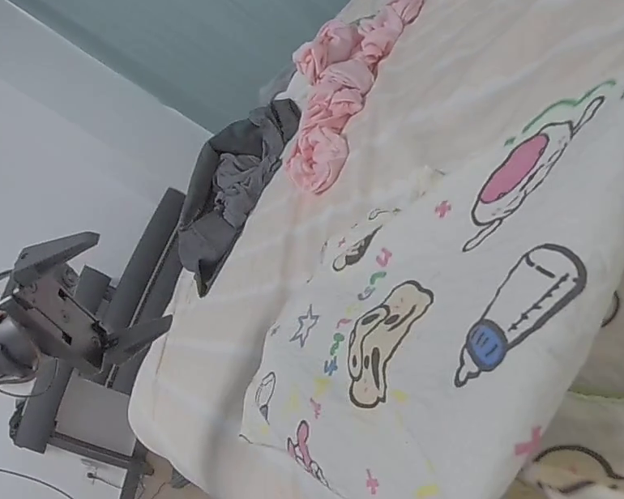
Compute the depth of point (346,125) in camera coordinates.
582 mm.
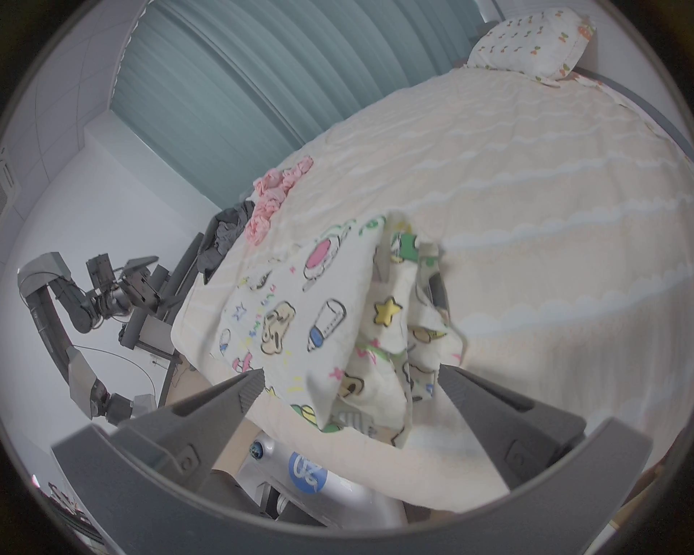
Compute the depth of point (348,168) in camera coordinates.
384 mm.
